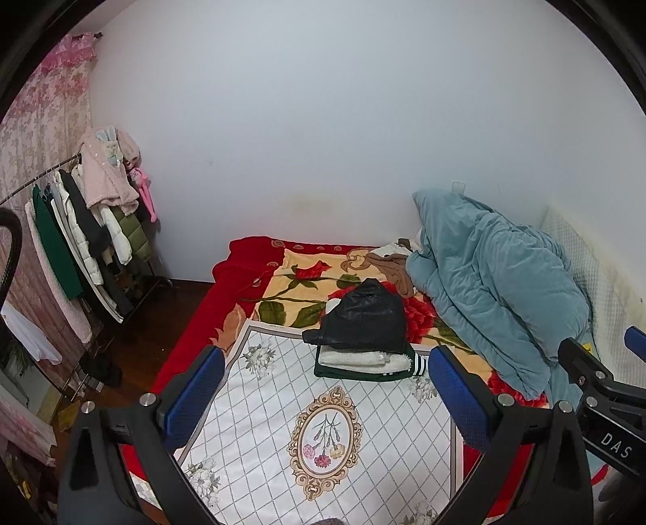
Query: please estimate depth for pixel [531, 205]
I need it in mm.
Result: I'd estimate 1099 millimeters.
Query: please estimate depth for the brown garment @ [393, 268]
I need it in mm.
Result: I'd estimate 1239 millimeters.
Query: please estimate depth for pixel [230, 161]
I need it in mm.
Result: I'd estimate 1199 millimeters.
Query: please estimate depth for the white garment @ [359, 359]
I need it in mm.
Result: I'd estimate 706 millimeters.
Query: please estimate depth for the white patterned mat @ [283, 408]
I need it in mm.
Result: I'd estimate 690 millimeters.
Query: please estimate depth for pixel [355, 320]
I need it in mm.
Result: I'd estimate 766 millimeters.
